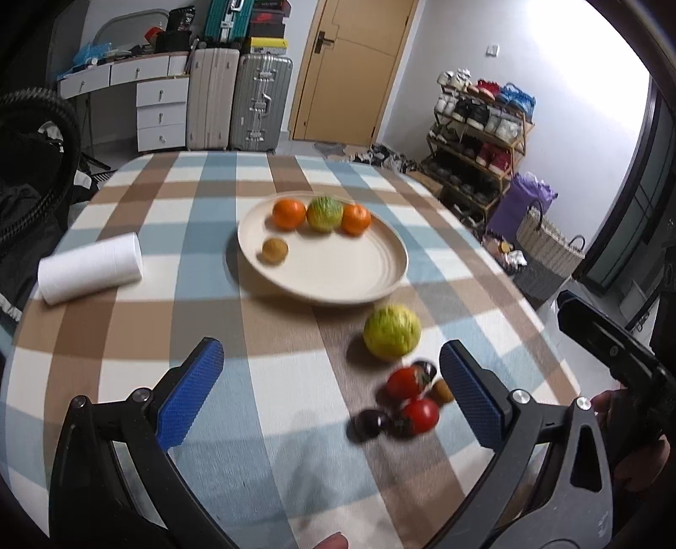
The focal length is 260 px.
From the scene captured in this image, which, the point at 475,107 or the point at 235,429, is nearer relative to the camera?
the point at 235,429

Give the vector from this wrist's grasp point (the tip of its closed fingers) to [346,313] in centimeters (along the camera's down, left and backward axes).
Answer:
(1.5, -1.7, -14.8)

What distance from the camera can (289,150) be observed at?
2.183 metres

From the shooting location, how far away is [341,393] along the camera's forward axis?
20.7cm

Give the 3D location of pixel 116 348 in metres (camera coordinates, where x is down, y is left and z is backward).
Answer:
(0.076, 0.199, -0.172)

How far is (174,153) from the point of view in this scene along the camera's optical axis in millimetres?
501

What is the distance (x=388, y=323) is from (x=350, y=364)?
5.5 centimetres

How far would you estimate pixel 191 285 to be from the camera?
252 millimetres

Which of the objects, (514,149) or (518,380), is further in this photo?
(514,149)

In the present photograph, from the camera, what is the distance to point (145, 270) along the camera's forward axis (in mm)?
247

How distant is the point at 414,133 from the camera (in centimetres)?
237.4

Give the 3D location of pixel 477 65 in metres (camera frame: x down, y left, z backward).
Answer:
(-1.753, -1.279, -1.473)

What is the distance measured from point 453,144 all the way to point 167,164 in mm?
1880

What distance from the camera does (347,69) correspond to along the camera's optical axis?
2.104 metres

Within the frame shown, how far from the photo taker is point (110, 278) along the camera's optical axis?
0.658 ft

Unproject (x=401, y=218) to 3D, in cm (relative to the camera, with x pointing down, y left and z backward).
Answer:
(-9.3, -13.7, -48.4)

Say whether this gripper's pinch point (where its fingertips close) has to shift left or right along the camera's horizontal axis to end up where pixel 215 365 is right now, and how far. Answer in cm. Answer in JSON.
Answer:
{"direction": "left", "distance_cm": 4.9}

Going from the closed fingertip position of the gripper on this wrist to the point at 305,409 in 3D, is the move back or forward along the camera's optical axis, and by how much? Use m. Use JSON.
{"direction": "forward", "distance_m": 0.060}

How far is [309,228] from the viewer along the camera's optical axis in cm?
37.1

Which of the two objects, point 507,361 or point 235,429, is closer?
point 235,429

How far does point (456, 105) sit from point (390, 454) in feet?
6.699

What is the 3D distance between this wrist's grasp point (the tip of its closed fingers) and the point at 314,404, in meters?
0.104

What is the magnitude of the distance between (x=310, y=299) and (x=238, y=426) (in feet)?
0.441

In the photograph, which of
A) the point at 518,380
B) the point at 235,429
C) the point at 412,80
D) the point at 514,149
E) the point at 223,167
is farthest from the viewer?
the point at 412,80

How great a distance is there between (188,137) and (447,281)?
184.8cm

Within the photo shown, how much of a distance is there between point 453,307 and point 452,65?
101.96 inches

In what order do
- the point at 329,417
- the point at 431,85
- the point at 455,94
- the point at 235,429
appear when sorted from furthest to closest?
1. the point at 431,85
2. the point at 455,94
3. the point at 329,417
4. the point at 235,429
